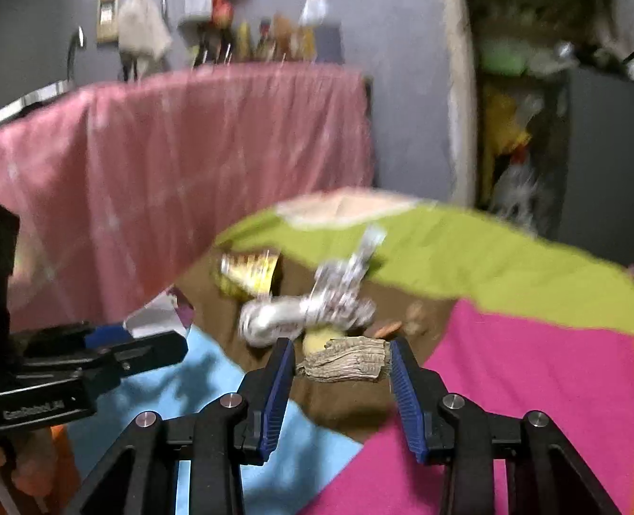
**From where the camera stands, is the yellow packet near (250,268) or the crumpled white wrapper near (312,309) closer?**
The crumpled white wrapper.

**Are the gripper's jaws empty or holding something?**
Holding something

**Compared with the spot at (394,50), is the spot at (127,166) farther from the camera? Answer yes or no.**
No.

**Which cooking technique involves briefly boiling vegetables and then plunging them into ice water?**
Blanching

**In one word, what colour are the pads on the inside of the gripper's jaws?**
Blue

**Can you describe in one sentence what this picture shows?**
A gripper holds a small, wrinkled beige object above a multicoloured cloth with crumpled wrappers and other small items on it, in a cluttered room.

